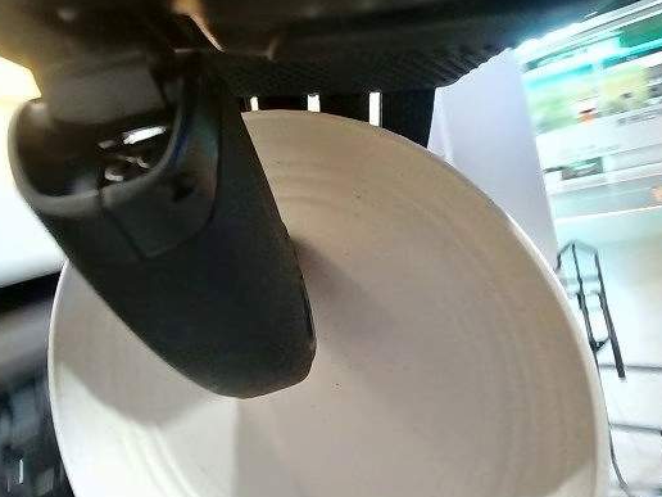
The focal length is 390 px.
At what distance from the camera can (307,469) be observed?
133mm

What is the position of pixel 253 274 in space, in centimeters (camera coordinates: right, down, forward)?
(-1.2, 0.4, 6.1)

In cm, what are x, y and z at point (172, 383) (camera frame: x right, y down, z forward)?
(-6.0, 5.1, 14.5)

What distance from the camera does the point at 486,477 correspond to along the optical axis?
0.108m

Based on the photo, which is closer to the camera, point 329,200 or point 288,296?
point 288,296

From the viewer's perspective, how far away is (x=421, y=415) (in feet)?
0.390

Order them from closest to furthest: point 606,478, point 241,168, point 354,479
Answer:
point 241,168 → point 606,478 → point 354,479

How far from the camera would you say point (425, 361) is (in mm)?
116

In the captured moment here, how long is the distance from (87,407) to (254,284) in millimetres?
121

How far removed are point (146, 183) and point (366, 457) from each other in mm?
115

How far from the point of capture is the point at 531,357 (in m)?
0.097

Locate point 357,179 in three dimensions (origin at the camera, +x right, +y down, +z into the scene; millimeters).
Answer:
(7, -18, 102)

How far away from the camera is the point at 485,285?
0.097 m

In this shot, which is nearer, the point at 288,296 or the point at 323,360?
the point at 288,296

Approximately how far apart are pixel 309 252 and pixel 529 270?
0.063m

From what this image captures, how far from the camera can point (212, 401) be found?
0.144 metres

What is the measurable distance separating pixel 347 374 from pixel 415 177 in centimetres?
7.1

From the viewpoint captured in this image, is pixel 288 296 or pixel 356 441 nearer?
pixel 288 296

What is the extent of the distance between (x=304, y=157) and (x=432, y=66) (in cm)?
4.6

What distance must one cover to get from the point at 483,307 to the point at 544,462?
0.131 ft

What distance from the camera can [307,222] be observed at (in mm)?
121

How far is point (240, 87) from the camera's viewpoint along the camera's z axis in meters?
0.074

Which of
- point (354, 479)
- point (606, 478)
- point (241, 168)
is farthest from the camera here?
point (354, 479)
